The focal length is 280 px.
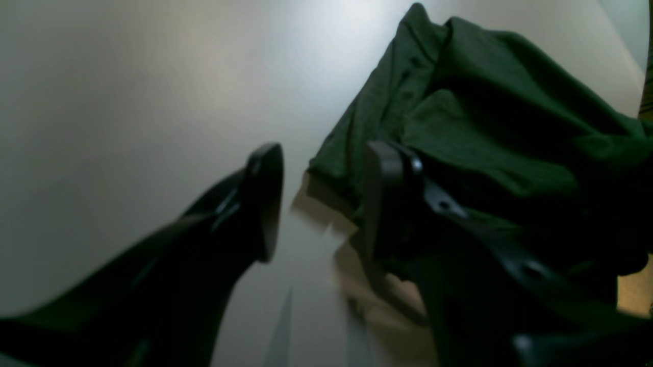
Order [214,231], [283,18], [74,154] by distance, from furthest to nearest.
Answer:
[283,18], [74,154], [214,231]

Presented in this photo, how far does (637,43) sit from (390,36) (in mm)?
378

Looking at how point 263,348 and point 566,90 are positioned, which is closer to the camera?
point 263,348

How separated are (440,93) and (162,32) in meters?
0.22

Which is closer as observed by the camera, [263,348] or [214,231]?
[214,231]

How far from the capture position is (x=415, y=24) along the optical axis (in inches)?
9.86

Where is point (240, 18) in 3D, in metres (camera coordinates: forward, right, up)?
(0.213, -0.071, 0.130)

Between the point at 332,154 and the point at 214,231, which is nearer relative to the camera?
the point at 214,231

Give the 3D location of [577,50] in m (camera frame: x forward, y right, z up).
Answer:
(0.318, 0.287, 0.158)

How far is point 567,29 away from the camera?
322 millimetres

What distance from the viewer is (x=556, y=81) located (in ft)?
0.87

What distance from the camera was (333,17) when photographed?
23.7cm

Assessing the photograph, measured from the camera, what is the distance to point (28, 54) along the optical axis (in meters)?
0.17

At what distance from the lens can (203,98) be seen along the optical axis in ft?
0.63

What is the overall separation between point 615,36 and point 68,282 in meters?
0.60

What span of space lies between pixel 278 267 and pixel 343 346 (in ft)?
0.21

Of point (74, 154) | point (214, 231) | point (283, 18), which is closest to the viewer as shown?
point (214, 231)

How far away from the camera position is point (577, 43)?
32.1 cm

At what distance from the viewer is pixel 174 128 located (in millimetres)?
181

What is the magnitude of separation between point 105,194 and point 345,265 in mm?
153

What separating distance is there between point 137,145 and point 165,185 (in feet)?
0.10

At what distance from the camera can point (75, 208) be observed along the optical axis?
6.15 inches

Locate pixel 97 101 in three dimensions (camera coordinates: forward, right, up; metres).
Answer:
(0.173, -0.148, 0.053)
